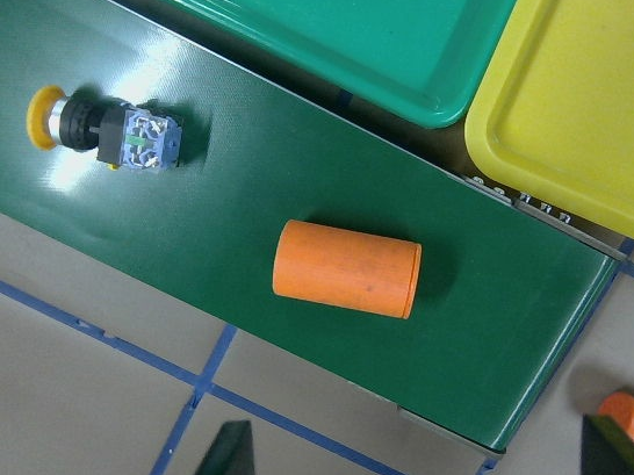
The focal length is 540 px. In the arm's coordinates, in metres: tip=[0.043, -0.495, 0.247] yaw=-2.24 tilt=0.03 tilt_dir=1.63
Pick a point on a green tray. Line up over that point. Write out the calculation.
Green tray: at (401, 31)
Where the gripper would land: (402, 301)
Error right in the image ~ 0.004 m
Error up in the image ~ 0.169 m
Image right, in the arm's axes = (cos(yaw), sin(yaw)) = (cos(-2.24), sin(-2.24)) = (-0.620, -0.784)
Image up, in the arm's axes = (-sin(yaw), cos(yaw)) = (0.784, -0.620)
Move = error right * image right + error up * image up = 0.004 * (-0.620, -0.784) + 0.169 * (0.784, -0.620) = (0.130, -0.108) m
New position = tip + move = (0.043, -0.495) + (0.130, -0.108) = (0.173, -0.603) m
Length of the move = sqrt(0.130**2 + (-0.108)**2) = 0.169 m
Lined up already (within 0.02 m)? 0.169 >= 0.02, so no
